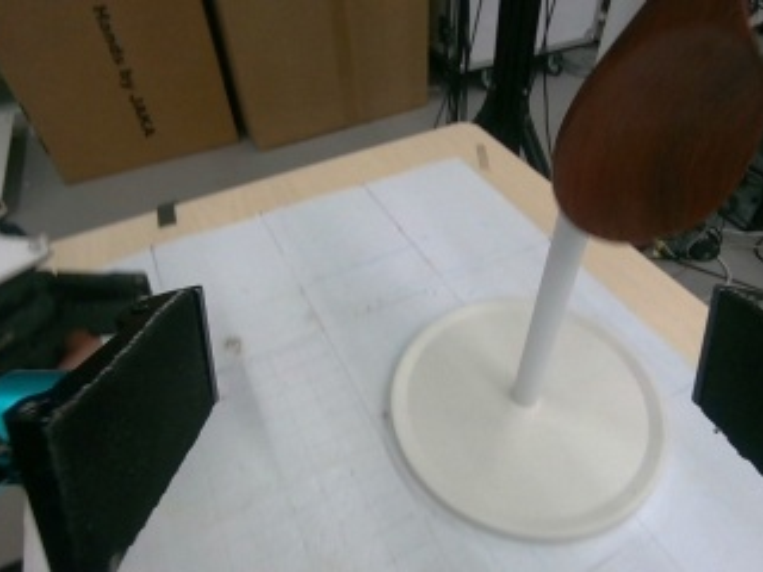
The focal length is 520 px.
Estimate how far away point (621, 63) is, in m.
0.187
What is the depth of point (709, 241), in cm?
141.7
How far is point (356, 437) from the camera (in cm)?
39.1
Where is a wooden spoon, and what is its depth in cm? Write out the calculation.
Location: (666, 115)
Edge pixels: (595, 74), (748, 166)
Size in pixels = √((748 - 595)² + (166 - 74)²) = 179 px
Actual size ≈ 6.9 cm
Distance from the camera = focal length · actual size / size in pixels = 520 · 6.9 / 179 = 20.0 cm
